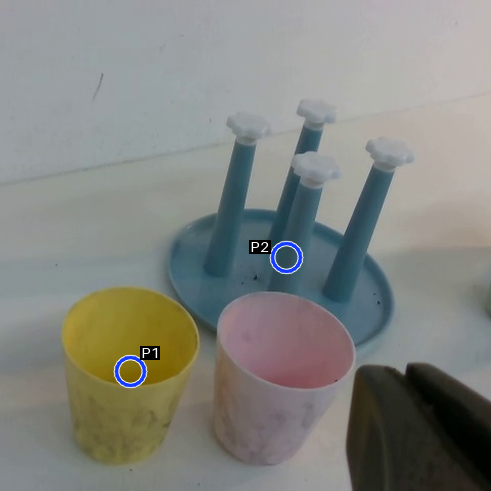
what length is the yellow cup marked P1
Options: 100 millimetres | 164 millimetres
100 millimetres
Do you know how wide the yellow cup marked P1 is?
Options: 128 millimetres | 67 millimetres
67 millimetres
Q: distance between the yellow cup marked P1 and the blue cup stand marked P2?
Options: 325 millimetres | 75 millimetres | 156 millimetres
156 millimetres
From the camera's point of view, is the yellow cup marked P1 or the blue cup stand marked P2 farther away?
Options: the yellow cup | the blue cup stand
the blue cup stand
